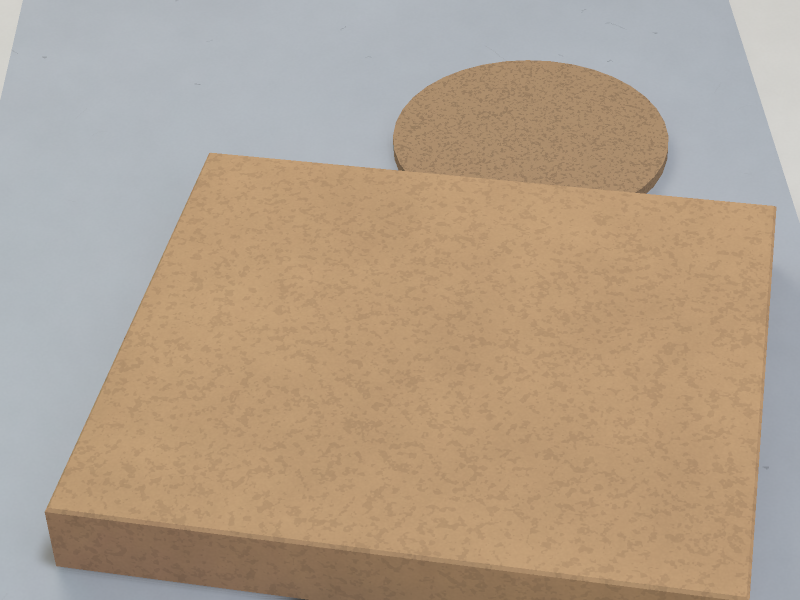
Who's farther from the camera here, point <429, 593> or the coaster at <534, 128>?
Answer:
The coaster at <534, 128>.
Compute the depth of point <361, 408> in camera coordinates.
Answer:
48.7 centimetres.
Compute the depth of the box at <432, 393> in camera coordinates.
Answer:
49.1 centimetres.
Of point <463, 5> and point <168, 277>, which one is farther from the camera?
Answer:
Point <463, 5>.
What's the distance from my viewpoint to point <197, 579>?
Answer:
46.8 centimetres.
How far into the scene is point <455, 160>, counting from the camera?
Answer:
59.8 centimetres.
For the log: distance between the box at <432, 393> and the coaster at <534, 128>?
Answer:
14.8 centimetres.
